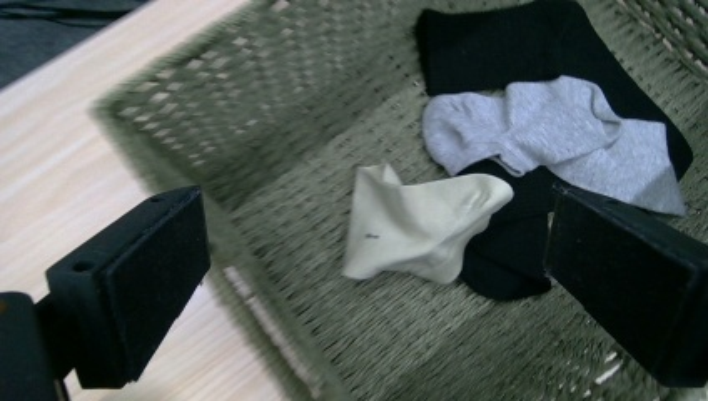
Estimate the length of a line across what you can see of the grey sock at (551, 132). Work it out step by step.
Real size ≈ 18.1 cm
Endpoints: (425, 110), (668, 154)
Size in pixels = sqrt((668 - 425)^2 + (154 - 110)^2) = 247 px
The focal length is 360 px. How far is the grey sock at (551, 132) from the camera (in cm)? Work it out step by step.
Distance from the camera = focal length * real size / size in pixels = 360 * 18.1 / 247 = 26.4 cm
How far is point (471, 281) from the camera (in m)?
0.255
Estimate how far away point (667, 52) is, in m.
0.303
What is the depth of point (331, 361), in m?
0.248
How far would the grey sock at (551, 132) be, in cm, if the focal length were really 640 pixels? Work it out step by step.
Distance from the camera = focal length * real size / size in pixels = 640 * 18.1 / 247 = 46.9 cm
